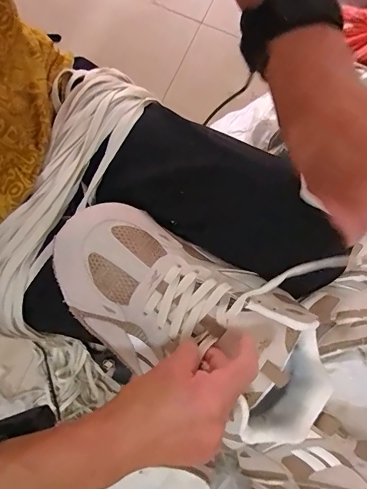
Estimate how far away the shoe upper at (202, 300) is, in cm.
32.5
